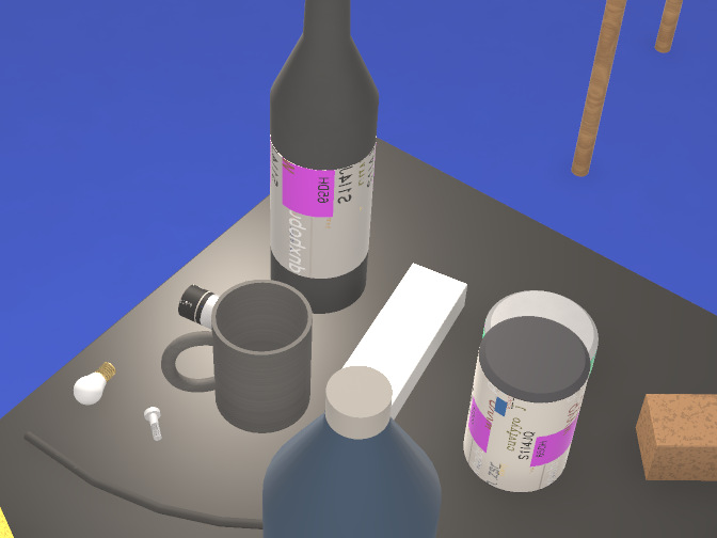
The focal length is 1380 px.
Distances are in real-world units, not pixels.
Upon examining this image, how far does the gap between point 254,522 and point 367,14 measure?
1.67 meters

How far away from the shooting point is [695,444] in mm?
943

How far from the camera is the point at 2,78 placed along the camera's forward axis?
90.46 inches

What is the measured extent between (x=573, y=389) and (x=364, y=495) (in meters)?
0.29

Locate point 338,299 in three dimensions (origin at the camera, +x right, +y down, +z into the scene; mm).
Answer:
(-15, 23, 1059)

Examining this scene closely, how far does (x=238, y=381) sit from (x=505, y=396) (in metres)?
0.19

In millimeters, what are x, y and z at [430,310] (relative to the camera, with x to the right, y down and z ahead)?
(54, 31, 1039)

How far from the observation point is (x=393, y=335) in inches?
40.14

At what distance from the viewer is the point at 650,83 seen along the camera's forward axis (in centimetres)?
236.6

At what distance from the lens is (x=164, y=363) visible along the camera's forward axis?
95.5 cm

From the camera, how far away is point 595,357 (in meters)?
1.05

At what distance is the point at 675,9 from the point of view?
2360mm

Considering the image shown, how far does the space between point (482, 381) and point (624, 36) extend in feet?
5.50

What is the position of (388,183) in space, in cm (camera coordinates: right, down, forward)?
(2.6, -7.3, 117.2)

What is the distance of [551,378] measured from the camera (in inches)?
35.00

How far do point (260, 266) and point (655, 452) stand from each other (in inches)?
13.62

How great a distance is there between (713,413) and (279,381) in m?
0.30

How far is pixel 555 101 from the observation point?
91.35 inches
